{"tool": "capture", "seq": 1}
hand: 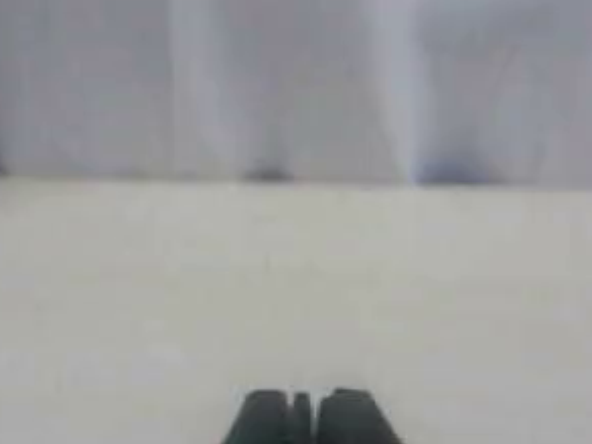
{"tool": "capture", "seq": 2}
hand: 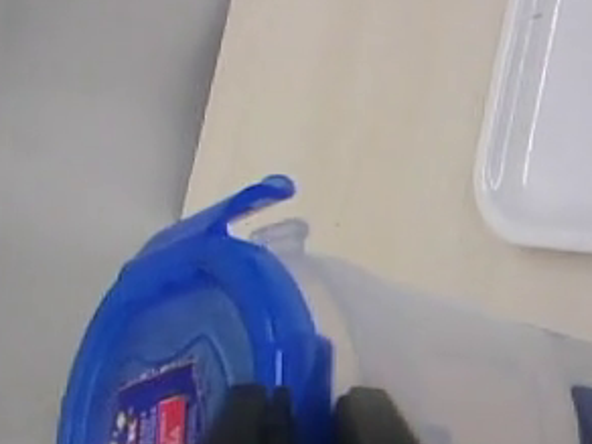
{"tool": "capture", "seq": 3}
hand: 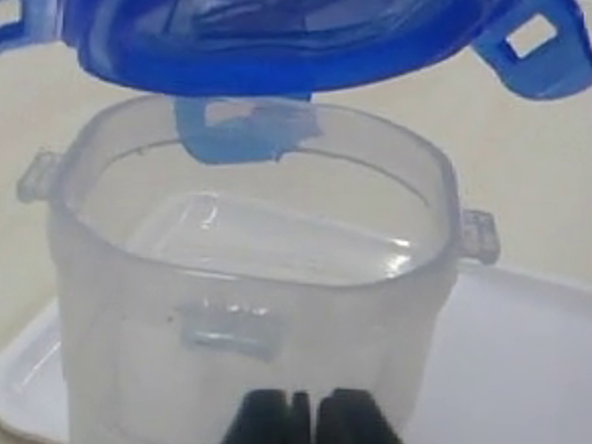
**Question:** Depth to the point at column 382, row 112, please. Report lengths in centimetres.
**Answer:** 63.8

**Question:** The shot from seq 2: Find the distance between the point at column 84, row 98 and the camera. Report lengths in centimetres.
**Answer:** 56.5

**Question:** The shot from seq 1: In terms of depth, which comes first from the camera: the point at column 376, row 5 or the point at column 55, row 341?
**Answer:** point at column 55, row 341

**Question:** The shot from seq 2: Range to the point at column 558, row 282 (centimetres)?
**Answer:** 34.1

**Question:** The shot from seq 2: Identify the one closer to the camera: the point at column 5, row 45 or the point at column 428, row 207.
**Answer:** point at column 428, row 207

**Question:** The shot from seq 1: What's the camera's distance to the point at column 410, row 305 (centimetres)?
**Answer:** 56.3

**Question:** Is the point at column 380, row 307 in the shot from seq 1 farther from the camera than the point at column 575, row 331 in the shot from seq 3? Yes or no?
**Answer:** yes

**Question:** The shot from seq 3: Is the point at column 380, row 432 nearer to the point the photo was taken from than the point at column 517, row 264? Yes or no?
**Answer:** yes

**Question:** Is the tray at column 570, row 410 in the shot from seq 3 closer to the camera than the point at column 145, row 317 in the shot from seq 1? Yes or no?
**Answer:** yes

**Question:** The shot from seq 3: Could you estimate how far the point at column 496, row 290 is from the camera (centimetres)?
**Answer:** 46.6

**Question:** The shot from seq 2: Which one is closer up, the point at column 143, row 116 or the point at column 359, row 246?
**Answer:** point at column 359, row 246

